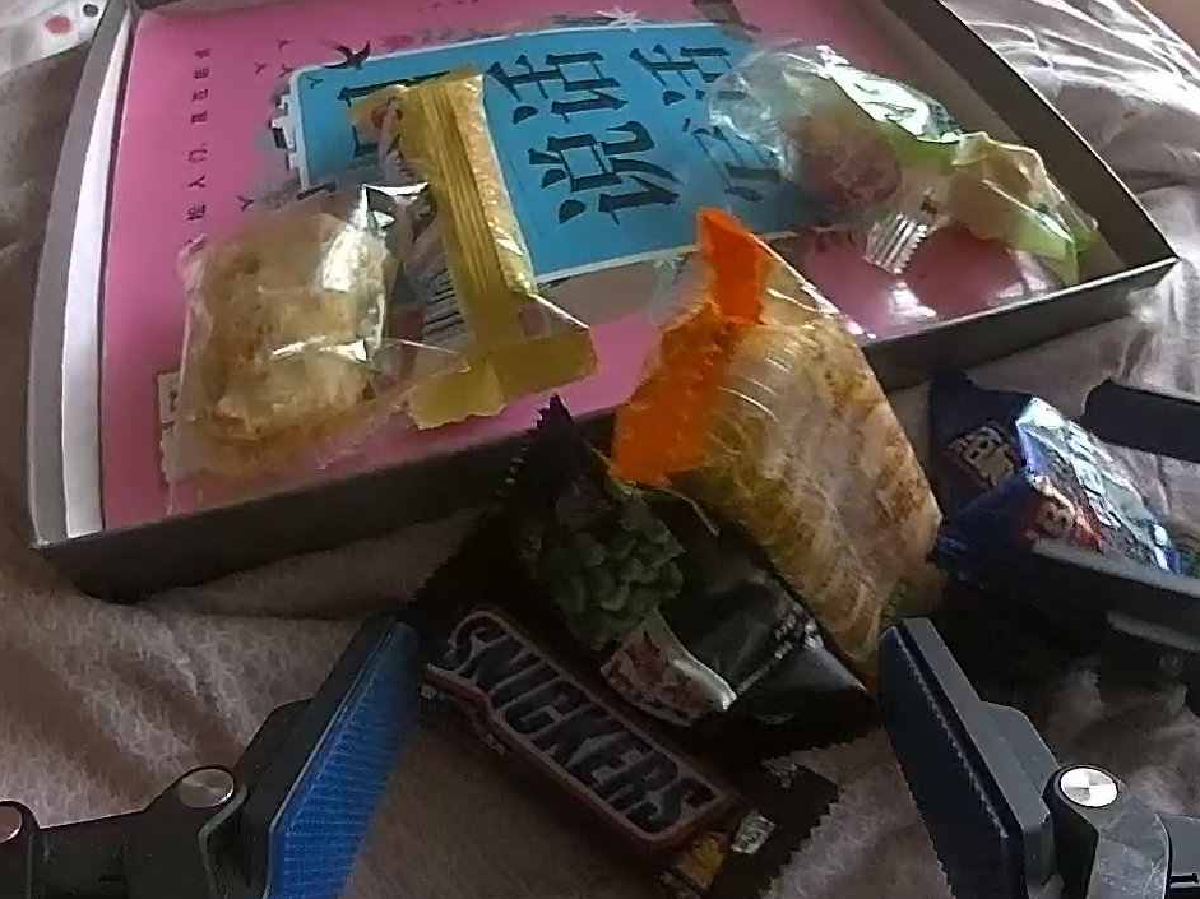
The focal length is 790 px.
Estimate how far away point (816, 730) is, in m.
0.12
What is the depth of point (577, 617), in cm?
12.0
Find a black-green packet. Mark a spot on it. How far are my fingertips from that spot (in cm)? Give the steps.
Where the fingertips would meet: at (654, 627), depth ≈ 13.1 cm
Black-green packet: at (675, 610), depth ≈ 11.6 cm
Ahead = object depth - fingertip depth = 11.6 - 13.1 = -1.5 cm
Right of the fingertips ≈ 0.3 cm
Down from the fingertips ≈ -0.7 cm
Distance = sqrt(ahead^2 + right^2 + down^2) = sqrt((-1.5)^2 + 0.3^2 + (-0.7)^2) = 1.7 cm
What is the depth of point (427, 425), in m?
0.15
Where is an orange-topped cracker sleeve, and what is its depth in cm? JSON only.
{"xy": [760, 408], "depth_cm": 10.7}
